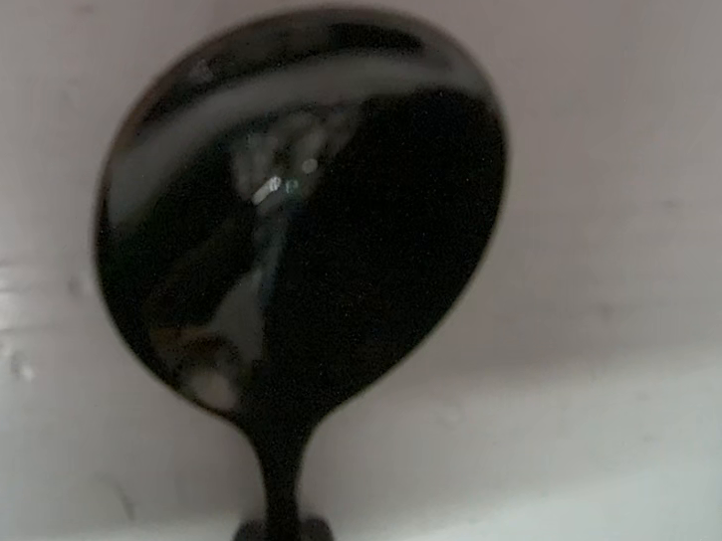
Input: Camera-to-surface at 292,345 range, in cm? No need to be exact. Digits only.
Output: 7
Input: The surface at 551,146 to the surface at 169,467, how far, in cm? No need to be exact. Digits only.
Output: 5
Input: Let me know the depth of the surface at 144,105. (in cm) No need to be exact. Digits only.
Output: 6
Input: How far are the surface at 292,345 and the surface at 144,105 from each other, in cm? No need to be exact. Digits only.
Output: 3
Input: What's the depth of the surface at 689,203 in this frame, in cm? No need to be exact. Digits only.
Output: 8
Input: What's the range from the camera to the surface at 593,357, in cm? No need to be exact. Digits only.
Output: 9
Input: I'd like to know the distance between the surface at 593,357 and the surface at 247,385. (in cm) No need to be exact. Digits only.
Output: 4
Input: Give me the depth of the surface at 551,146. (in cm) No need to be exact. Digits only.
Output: 7
